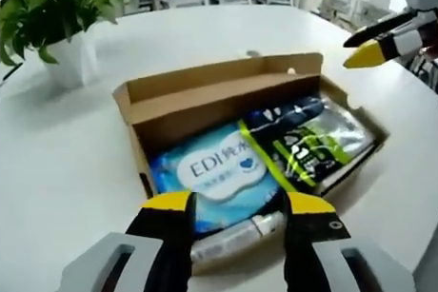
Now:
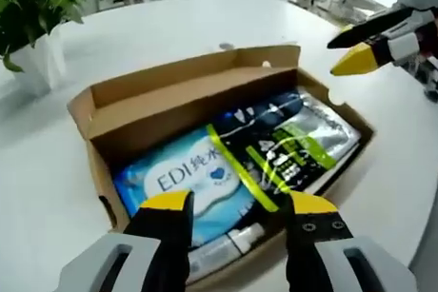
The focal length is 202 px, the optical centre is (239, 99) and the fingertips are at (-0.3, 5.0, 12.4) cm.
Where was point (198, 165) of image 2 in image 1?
[229, 155]
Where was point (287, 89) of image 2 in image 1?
[310, 94]
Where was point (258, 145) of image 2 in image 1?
[284, 139]
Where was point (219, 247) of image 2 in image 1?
[243, 231]
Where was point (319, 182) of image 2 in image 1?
[336, 175]
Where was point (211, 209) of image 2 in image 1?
[239, 194]
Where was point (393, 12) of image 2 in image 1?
[402, 15]
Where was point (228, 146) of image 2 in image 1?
[257, 139]
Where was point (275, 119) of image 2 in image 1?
[299, 118]
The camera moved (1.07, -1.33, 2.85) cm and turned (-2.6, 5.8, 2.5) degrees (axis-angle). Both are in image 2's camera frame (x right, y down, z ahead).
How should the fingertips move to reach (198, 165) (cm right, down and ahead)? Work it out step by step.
In image 1: (229, 155)
Lens distortion: too large to triangulate
Estimated depth: about 20.2 cm
Right of the camera: about -4.3 cm
Down from the camera: about 6.9 cm
From the fingertips = (right, down, depth) - fingertips = (-4.3, 6.9, 20.2) - (-0.3, 5.0, 12.4) = (-4.0, 1.9, 7.8) cm
Would the fingertips close on that exact spot? no
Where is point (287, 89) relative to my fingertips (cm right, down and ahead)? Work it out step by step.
In image 1: (310, 94)
Lens distortion: small
Without the rotation = (310, 94) rotated by (2.6, -5.8, -2.5) degrees = (287, 83)
Shift in y = 83 - 89 = -6 px, too small to triangulate
Estimated depth: about 29.3 cm
Right of the camera = (x - centre x) * depth / focal length = (287 - 239) * 29.3 / 202 = 7.0 cm
Down from the camera = (y - centre y) * depth / focal length = (89 - 99) * 29.3 / 202 = -1.5 cm
From the fingertips = (right, down, depth) - fingertips = (7.0, -1.5, 29.3) - (-0.3, 5.0, 12.4) = (7.3, -6.5, 16.9) cm
Would the fingertips close on that exact spot? no
